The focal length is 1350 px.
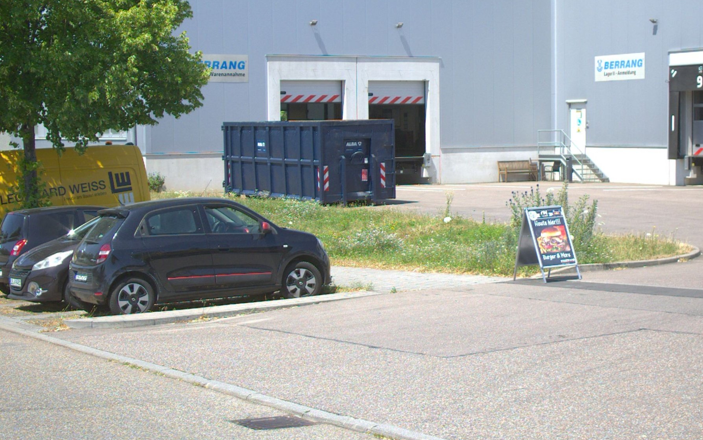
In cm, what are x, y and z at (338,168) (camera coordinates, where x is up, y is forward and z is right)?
(146, 3839, -38)

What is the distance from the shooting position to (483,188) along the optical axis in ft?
152

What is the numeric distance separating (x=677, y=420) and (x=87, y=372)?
20.5 feet

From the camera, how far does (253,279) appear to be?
1837 cm

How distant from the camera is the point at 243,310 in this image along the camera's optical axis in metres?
17.3

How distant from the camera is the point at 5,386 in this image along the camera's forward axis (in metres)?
12.0

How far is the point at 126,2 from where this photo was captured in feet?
78.2

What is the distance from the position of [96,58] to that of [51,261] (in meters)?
4.90

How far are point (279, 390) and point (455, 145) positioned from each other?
4365cm

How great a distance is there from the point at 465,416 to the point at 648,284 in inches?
355

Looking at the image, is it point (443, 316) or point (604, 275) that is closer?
point (443, 316)

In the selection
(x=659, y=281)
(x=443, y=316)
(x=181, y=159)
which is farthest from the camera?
(x=181, y=159)

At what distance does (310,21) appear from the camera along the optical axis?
50.9m

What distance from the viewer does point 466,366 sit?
1192 cm

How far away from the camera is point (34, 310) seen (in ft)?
65.6

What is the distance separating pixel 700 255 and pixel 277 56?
3012cm

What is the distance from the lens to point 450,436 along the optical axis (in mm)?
8779

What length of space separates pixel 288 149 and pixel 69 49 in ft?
57.7

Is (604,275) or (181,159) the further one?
(181,159)

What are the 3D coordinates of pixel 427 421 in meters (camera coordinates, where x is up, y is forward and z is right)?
(-1.38, 9.30, 0.53)

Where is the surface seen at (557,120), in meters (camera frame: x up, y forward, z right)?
(4.14, 56.63, 8.67)

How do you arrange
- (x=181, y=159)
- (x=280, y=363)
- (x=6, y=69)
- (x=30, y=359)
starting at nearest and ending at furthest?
(x=280, y=363) → (x=30, y=359) → (x=6, y=69) → (x=181, y=159)

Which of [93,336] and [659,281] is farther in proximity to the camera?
[659,281]
